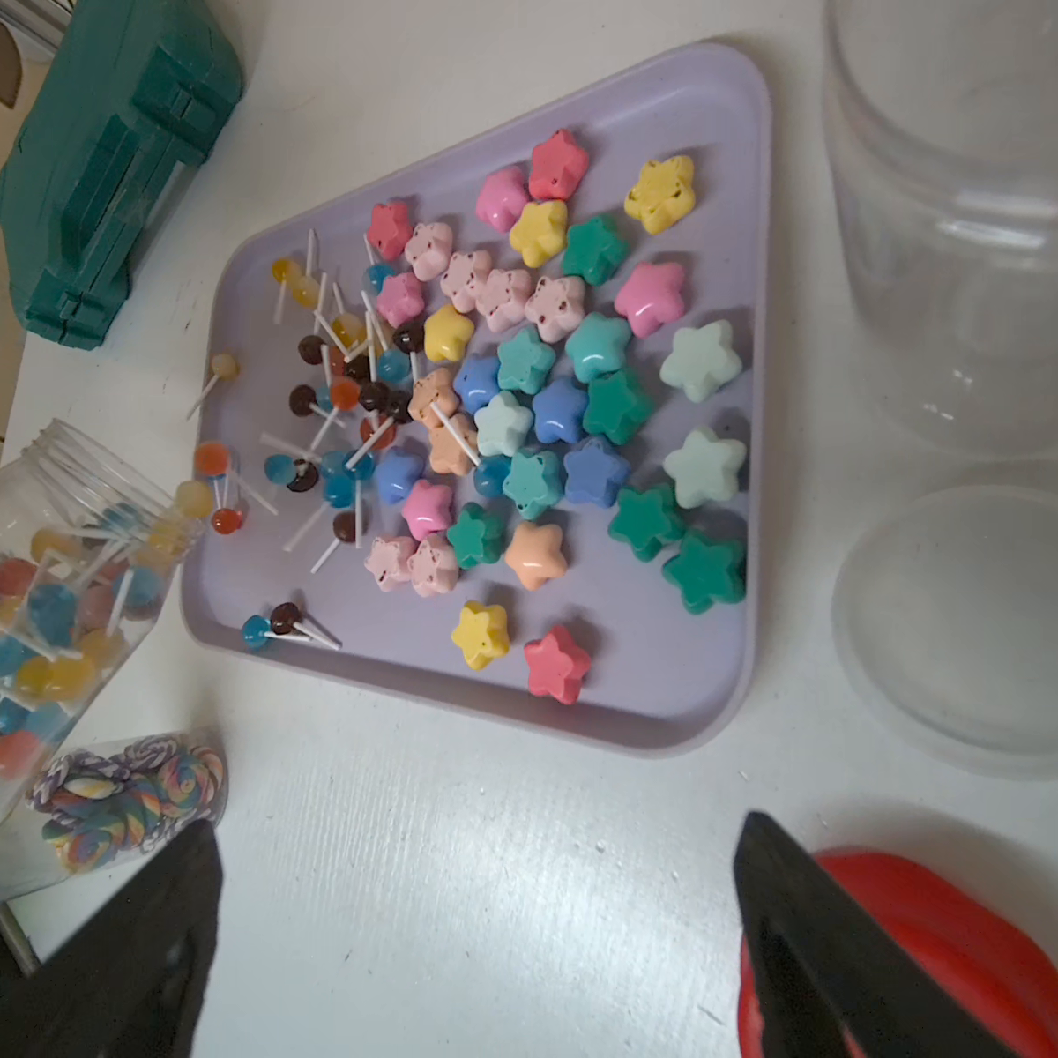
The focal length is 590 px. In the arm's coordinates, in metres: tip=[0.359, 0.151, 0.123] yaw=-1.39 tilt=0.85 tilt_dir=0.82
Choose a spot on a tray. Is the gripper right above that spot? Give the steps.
Tray: at (654, 678)
Where the gripper would land: (662, 754)
Offset right in the picture ≈ -0.003 m
Offset up in the picture ≈ 0.021 m
Picture right, in the arm's axes = (cos(yaw), sin(yaw)) = (cos(-1.39), sin(-1.39)) = (0.180, -0.984)
Picture up, in the arm's axes = (-sin(yaw), cos(yaw)) = (0.984, 0.180)
Move = offset right × picture right + offset up × picture up = -0.003 × (0.180, -0.984) + 0.021 × (0.984, 0.180) = (0.020, 0.007) m
Target = tip + move = (0.359, 0.151) + (0.020, 0.007) = (0.379, 0.158) m
Distance to move = √(0.020² + 0.007²) = 0.021 m
Lined up (within 0.02 m)? 0.021 ≥ 0.02, so no
